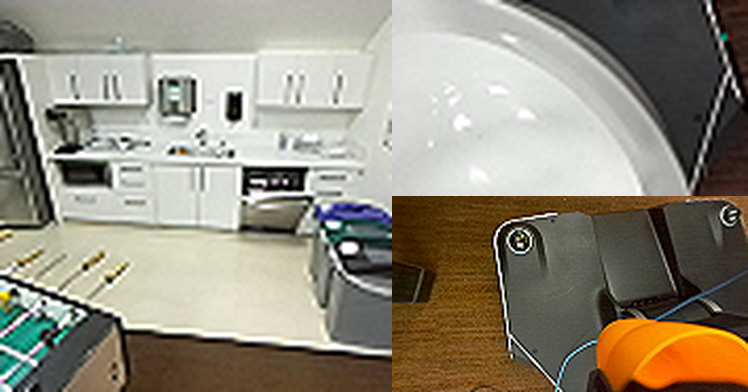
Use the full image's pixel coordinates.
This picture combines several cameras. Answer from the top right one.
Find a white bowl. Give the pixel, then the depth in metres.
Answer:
[447,140], 0.172 metres

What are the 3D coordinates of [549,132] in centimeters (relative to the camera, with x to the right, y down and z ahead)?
(-0.8, 1.5, 16.1)

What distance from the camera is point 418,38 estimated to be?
156 millimetres

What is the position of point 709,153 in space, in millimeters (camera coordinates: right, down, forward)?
(163, 65, 426)

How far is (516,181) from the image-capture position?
0.550 ft

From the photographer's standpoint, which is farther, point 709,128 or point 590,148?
point 709,128

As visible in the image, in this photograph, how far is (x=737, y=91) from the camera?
0.404 meters

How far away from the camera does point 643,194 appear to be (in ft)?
0.478

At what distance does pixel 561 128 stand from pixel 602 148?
0.063 feet

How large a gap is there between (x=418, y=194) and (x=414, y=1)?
0.283ft

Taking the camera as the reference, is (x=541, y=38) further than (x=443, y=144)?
No

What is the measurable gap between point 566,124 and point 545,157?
0.057 feet

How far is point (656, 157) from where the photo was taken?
0.135m

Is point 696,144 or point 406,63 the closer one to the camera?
point 406,63

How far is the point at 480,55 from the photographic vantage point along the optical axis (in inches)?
6.13

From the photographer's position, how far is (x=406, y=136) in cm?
17.5

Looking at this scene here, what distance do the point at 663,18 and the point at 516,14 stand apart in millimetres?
307

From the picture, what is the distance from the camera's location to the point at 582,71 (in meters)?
0.137
